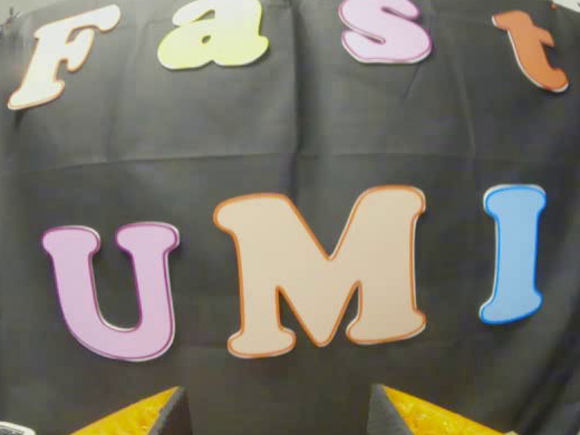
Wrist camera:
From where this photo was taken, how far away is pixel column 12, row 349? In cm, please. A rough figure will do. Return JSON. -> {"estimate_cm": 58}
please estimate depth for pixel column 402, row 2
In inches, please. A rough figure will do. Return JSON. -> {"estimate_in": 26}
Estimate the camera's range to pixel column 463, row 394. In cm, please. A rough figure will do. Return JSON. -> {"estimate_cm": 60}
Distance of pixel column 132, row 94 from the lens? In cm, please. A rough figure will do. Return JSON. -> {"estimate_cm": 63}
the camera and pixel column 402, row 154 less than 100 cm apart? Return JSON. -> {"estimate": true}
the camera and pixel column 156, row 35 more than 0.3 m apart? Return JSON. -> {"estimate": true}
